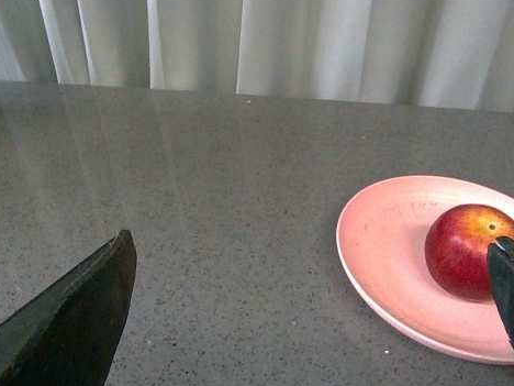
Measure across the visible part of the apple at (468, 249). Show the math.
Actual span ≈ 8.1 cm
Edge pixels: (442, 288), (496, 209)
Apparent span = √((496 - 442)² + (288 - 209)²) = 96 px
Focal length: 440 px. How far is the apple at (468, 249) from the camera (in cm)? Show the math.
Depth = focal length × actual span / apparent span = 440 × 8.1 / 96 = 37.1 cm
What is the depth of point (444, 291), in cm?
38.9
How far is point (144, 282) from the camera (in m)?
0.401
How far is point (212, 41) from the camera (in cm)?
72.4
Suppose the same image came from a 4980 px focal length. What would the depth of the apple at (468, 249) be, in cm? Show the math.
Depth = focal length × actual span / apparent span = 4980 × 8.1 / 96 = 420.2 cm
